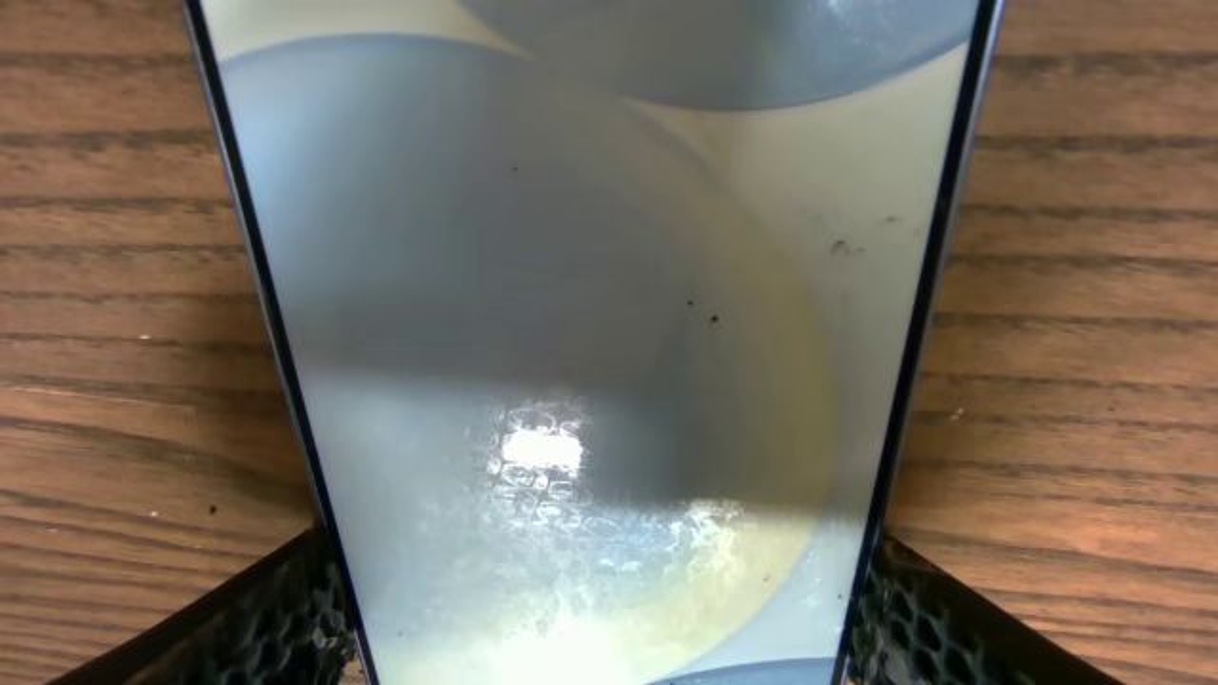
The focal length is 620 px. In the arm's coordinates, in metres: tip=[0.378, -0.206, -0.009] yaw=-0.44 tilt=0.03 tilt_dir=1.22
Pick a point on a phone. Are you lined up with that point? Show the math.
Phone: at (598, 200)
Where the gripper would land: (604, 561)
Offset right in the image ≈ -0.001 m
Offset up in the image ≈ 0.056 m
Image right, in the arm's axes = (cos(yaw), sin(yaw)) = (cos(-0.44), sin(-0.44)) = (0.905, -0.426)
Image up, in the arm's axes = (-sin(yaw), cos(yaw)) = (0.426, 0.905)
Move = offset right * image right + offset up * image up = -0.001 * (0.905, -0.426) + 0.056 * (0.426, 0.905) = (0.023, 0.051) m
Target = tip + move = (0.378, -0.206) + (0.023, 0.051) = (0.401, -0.155) m
Length of the move = sqrt(0.023^2 + 0.051^2) = 0.056 m
Lined up (within 0.02 m)? 0.056 >= 0.02, so no
